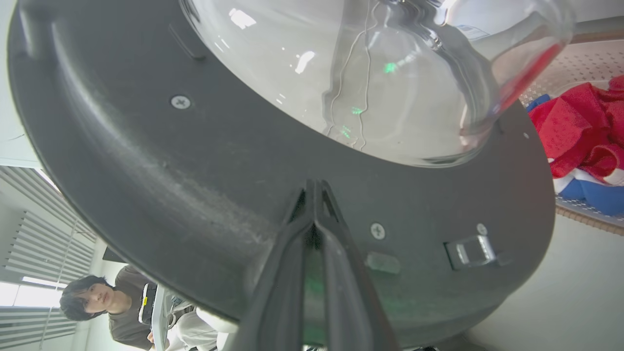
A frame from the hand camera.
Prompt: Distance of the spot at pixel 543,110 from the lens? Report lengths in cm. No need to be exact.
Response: 37 cm

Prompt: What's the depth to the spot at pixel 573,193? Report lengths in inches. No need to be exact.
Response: 13 in

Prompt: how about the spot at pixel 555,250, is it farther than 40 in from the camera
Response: no

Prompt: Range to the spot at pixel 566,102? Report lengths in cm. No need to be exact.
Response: 35 cm

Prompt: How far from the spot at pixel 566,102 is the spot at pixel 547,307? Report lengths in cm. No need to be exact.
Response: 39 cm

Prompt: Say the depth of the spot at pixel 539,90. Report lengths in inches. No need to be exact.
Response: 17 in

